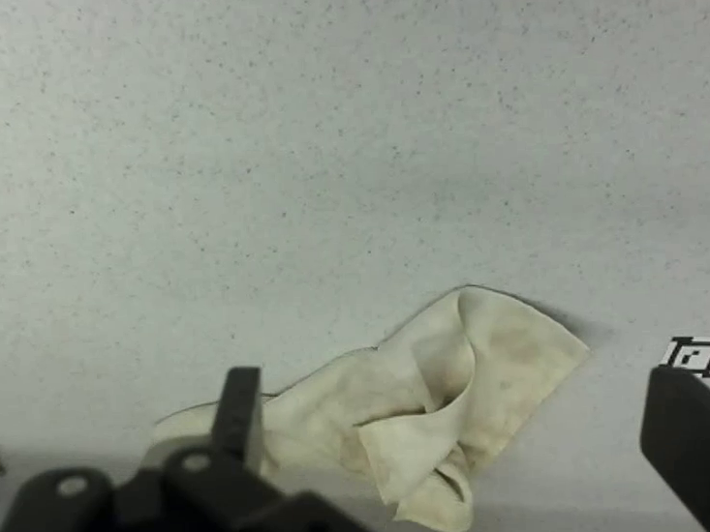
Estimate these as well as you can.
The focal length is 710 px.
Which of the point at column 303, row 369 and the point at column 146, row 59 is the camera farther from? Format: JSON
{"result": "point at column 303, row 369"}

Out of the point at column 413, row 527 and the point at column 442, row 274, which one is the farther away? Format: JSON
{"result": "point at column 413, row 527"}

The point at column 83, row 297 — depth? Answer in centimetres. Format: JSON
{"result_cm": 44.4}

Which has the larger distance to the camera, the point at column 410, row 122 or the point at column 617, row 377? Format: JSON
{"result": "point at column 617, row 377"}

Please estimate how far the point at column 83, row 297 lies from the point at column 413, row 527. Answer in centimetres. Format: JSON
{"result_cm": 33.7}

